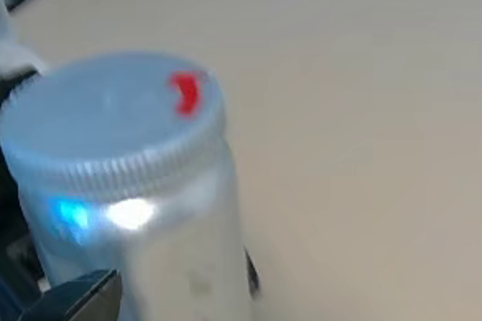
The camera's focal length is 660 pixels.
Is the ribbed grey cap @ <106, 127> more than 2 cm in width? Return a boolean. true
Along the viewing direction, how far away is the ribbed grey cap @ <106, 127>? 14.7 cm
